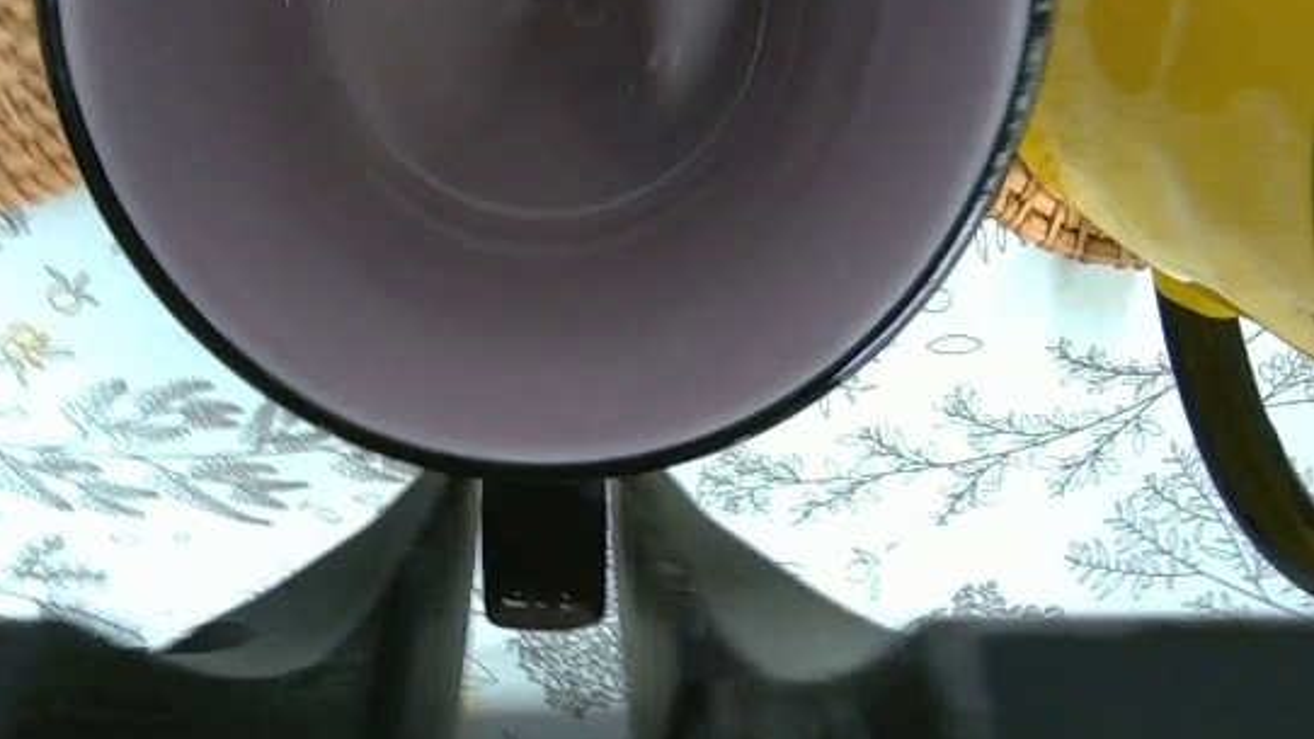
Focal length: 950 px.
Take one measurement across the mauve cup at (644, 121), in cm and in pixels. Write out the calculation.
True size ≈ 8.6 cm
Endpoints: (64, 121), (1021, 121)
Size in pixels = 1021 - 64 = 957 px
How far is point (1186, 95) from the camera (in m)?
0.11
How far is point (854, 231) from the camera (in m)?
0.10
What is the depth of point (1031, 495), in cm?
21.1
